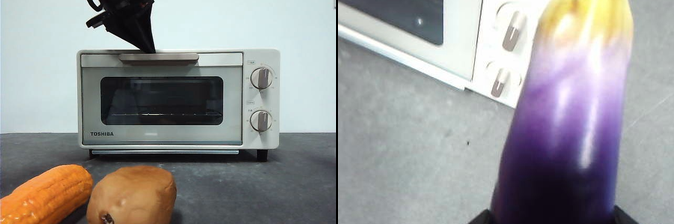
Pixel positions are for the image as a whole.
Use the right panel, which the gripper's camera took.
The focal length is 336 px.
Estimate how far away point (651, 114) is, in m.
0.483
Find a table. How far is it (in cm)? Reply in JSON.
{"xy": [379, 154], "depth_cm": 35.4}
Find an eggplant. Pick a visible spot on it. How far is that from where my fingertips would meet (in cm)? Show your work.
Where the fingertips would meet: pixel (551, 219), depth ≈ 12.3 cm
Eggplant: pixel (567, 128), depth ≈ 9.5 cm
Forward = object depth - fingertip depth = 9.5 - 12.3 = -2.8 cm
Right of the fingertips ≈ 0.4 cm
Down from the fingertips ≈ -3.2 cm
Straight-line distance = sqrt(forward^2 + right^2 + down^2) = sqrt((-2.8)^2 + 0.4^2 + (-3.2)^2) = 4.3 cm
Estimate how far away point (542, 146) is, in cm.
9.5
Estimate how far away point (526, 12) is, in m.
0.261
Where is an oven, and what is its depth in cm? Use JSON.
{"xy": [464, 22], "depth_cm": 30.1}
